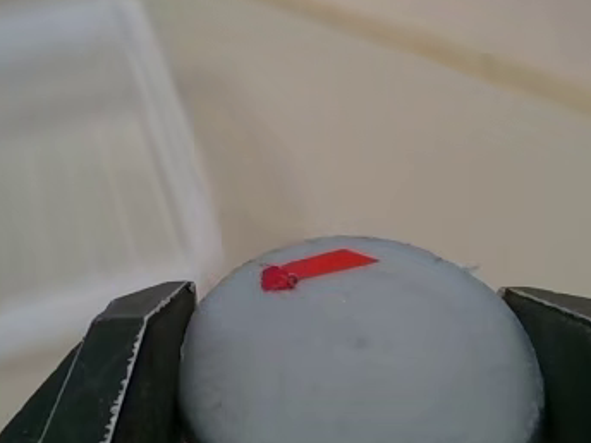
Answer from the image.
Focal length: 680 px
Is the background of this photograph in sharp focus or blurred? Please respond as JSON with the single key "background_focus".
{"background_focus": "blurred"}
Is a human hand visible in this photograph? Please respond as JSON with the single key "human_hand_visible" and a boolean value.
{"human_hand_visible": false}
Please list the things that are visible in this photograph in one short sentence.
The photograph shows a rounded grey object with a red mark, dark gripper fingers on either side of it, a pale surface, and a blurred whitish translucent object.
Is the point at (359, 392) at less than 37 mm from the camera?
No.
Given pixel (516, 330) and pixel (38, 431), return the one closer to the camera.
Pixel (38, 431).
